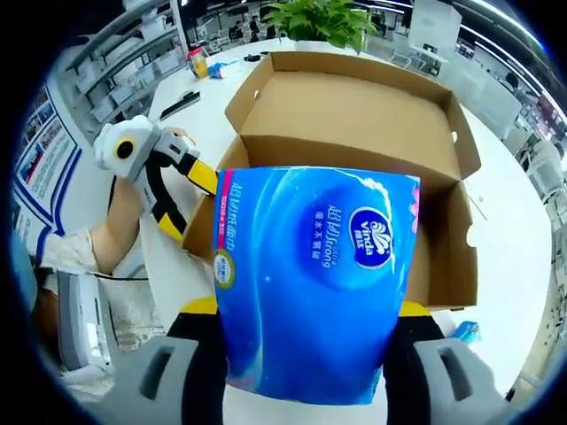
quick check: the spot at (x=246, y=173) or the spot at (x=208, y=81) closer to cam?
Options: the spot at (x=246, y=173) | the spot at (x=208, y=81)
Answer: the spot at (x=246, y=173)
quick check: the spot at (x=206, y=285) or the spot at (x=353, y=266) closer to cam?
Options: the spot at (x=206, y=285) | the spot at (x=353, y=266)
Answer: the spot at (x=353, y=266)
quick check: the spot at (x=329, y=86) or the spot at (x=396, y=272) closer to cam?
Options: the spot at (x=396, y=272) | the spot at (x=329, y=86)
Answer: the spot at (x=396, y=272)
Q: distance between the spot at (x=208, y=81) and the spot at (x=353, y=266)?
Options: 875 mm | 344 mm | 548 mm
Answer: 875 mm
Depth reading at the spot at (x=408, y=189)?
Options: 134 mm | 66 mm
Answer: 66 mm
